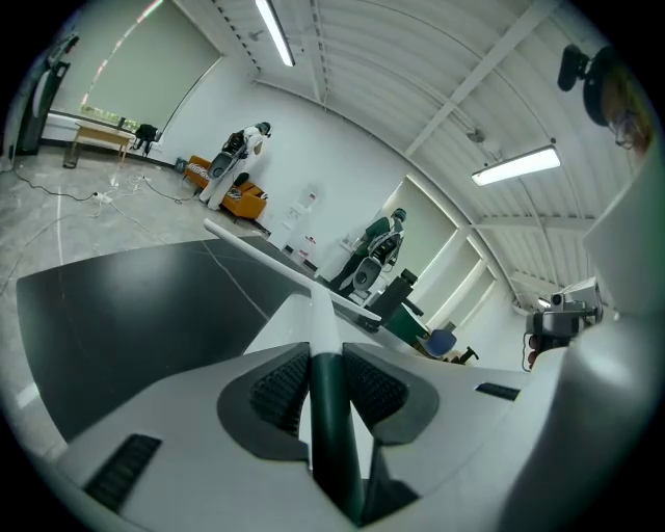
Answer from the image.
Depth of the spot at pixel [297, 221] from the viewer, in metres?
I'd say 2.613 m.
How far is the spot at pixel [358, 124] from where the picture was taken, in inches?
Depth: 89.6 in.
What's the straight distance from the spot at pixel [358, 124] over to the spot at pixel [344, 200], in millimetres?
Around 1502 mm.
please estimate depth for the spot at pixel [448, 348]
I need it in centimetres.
About 210.7 cm.
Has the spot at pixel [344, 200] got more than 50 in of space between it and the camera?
Yes
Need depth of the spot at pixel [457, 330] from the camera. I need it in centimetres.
Maybe 330.9 cm.
